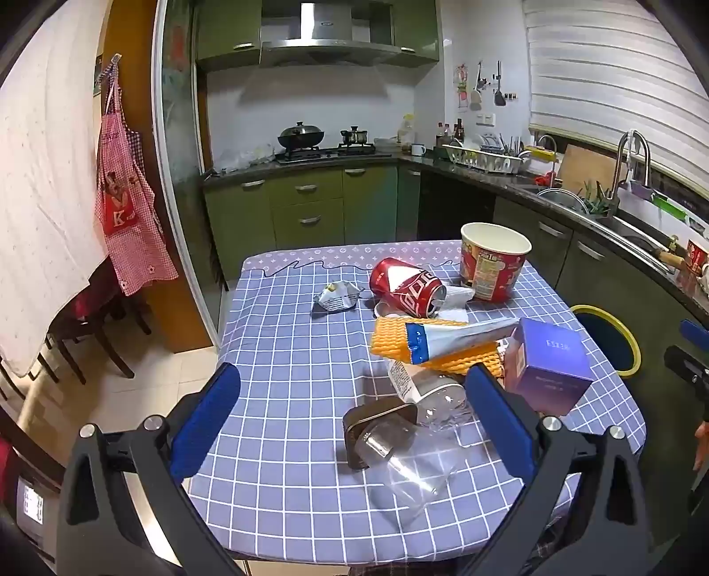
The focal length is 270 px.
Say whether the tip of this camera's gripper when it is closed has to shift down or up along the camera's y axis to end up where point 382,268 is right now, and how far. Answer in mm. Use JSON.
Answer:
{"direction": "up", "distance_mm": 69}

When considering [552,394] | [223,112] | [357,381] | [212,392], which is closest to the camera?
[212,392]

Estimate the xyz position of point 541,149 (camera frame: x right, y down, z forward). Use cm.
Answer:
(111.1, -82.6, 115.2)

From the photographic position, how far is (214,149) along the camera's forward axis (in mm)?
1692

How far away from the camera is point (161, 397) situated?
1.05 m

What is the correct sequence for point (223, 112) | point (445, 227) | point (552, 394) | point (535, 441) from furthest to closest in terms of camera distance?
point (223, 112)
point (445, 227)
point (552, 394)
point (535, 441)

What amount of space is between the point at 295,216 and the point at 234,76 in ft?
4.17

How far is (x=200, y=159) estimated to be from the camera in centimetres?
143.3

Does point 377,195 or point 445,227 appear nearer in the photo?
point 445,227

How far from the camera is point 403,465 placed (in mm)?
214

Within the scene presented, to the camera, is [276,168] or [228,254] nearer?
[276,168]

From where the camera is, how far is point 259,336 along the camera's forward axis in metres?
0.39

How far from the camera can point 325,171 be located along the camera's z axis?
62.84 inches

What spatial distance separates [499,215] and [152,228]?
144.1cm

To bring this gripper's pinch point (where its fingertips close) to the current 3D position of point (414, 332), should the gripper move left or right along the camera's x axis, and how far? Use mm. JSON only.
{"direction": "right", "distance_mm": 58}

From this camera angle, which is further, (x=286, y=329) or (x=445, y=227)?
(x=445, y=227)

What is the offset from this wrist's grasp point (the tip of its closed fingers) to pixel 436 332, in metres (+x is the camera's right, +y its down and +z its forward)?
(0.079, 0.005, 0.114)

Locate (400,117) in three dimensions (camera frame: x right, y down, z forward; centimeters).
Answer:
(43.0, -153.0, 203.5)

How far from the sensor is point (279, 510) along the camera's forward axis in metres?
0.19

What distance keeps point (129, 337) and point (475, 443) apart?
202.2cm

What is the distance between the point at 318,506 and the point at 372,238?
1.85 meters

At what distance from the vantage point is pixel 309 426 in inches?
10.61

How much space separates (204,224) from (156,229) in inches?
23.18

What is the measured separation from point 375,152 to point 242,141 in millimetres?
1024

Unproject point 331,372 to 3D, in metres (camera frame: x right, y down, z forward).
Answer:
(-0.026, 0.104, 0.336)

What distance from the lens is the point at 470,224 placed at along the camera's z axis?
18.42 inches

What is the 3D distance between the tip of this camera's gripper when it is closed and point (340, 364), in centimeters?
22.5
